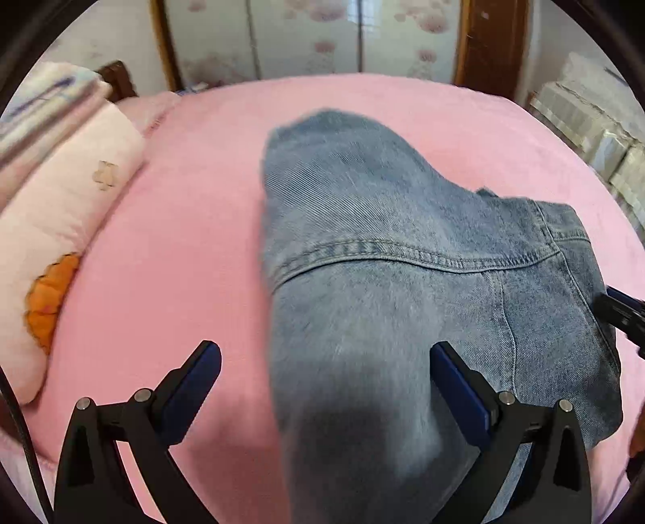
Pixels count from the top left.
1. Checking: how far is pixel (239, 173) from my camera right now?
Approx. 0.458 metres
2. If I'm looking through this camera, how far away is pixel (150, 203)?
Approx. 0.414 metres
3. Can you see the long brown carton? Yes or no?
No
